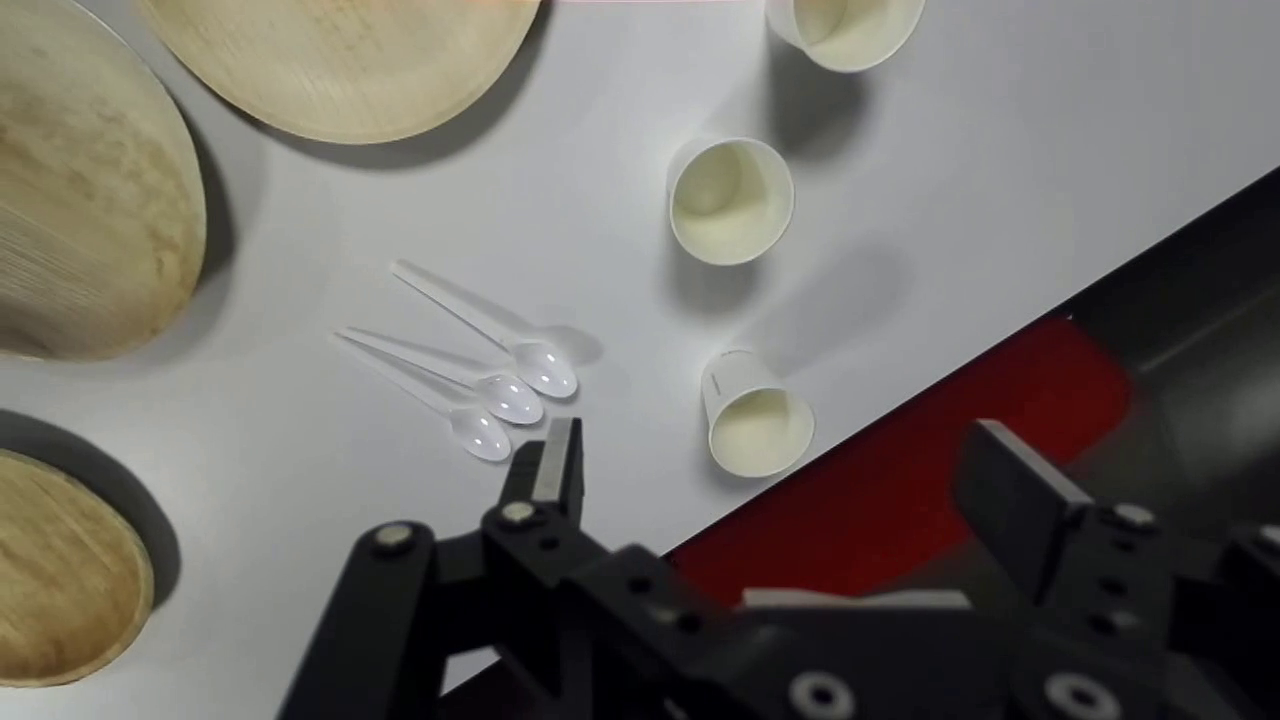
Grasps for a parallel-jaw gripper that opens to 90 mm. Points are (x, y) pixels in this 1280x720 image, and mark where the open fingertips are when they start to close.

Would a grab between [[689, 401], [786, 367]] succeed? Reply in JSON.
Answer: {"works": true}

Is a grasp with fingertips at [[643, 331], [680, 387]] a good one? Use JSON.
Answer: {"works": false, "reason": "misses"}

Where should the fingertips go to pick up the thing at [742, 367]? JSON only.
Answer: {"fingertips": [[684, 410], [785, 357]]}

